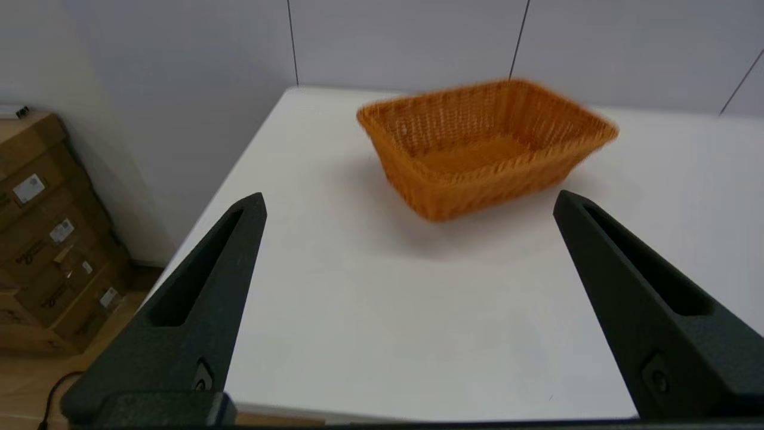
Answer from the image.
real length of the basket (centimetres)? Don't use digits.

twenty-nine centimetres

